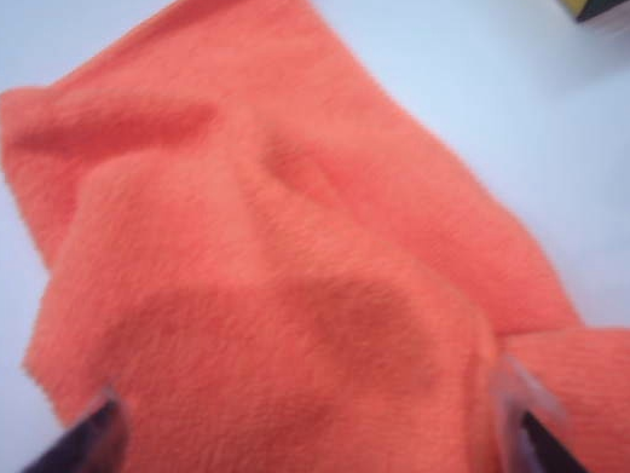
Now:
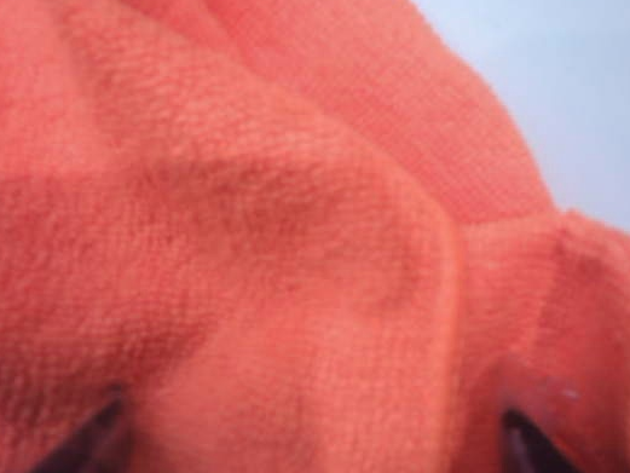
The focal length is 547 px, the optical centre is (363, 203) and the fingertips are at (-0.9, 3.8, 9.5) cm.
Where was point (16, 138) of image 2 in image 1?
[209, 268]
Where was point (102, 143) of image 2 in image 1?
[264, 269]
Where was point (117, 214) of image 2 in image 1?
[270, 316]
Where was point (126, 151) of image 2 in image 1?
[278, 274]
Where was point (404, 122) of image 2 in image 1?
[463, 252]
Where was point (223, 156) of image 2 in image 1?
[336, 273]
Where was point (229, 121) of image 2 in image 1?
[340, 251]
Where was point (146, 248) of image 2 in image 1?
[287, 339]
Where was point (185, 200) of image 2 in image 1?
[312, 304]
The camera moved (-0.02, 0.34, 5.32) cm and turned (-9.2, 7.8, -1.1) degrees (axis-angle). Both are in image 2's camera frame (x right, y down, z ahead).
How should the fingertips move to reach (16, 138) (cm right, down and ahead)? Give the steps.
Match in image 1: (209, 268)
Lens distortion: small
With the camera's turn undone = (209, 268) rotated by (9.2, -7.8, 1.1) degrees = (126, 177)
Parallax in x = 126 - 16 = 110 px
Pixels from centre = 126 - 363 = -237 px
Depth = (focal length * move right - pixels from centre * move ahead) / parallax = (547 * (-0.02) - (-237) * 5.32) / 110 = (-10.94 - (-1260.84)) / 110 = 1249.9 / 110 = 11.4 cm
Right of the camera = (x - centre x) * depth / focal length = (16 - 363) * 11.4 / 547 = -7.2 cm
Down from the camera = (y - centre y) * depth / focal length = (138 - 203) * 11.4 / 547 = -1.4 cm
From the fingertips = (right, down, depth) - fingertips = (-7.2, -1.4, 11.4) - (-0.9, 3.8, 9.5) = (-6.3, -5.2, 1.9) cm
Between the fingers? no
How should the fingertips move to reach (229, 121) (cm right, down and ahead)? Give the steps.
Match in image 1: (340, 251)
Lens distortion: small
With the camera's turn undone = (340, 251) rotated by (9.2, -7.8, 1.1) degrees = (264, 162)
Parallax in y = 162 - 121 = 41 px
Pixels from centre = 162 - 203 = -41 px
Depth = (focal length * move down - pixels from centre * move ahead) / parallax = (547 * 0.34 - (-41) * 5.32) / 41 = (185.98 - (-218.12)) / 41 = 404.1 / 41 = 9.9 cm
Right of the camera = (x - centre x) * depth / focal length = (229 - 363) * 9.9 / 547 = -2.4 cm
Down from the camera = (y - centre y) * depth / focal length = (121 - 203) * 9.9 / 547 = -1.5 cm
From the fingertips = (right, down, depth) - fingertips = (-2.4, -1.5, 9.9) - (-0.9, 3.8, 9.5) = (-1.5, -5.3, 0.4) cm
Between the fingers? no
